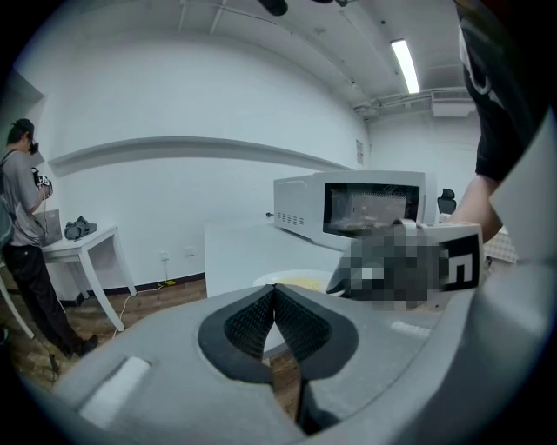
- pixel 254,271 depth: 0.309 m
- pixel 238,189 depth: 1.459 m
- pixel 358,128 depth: 2.602 m
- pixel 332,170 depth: 2.372 m
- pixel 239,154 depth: 1.384 m
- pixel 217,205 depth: 1.352 m
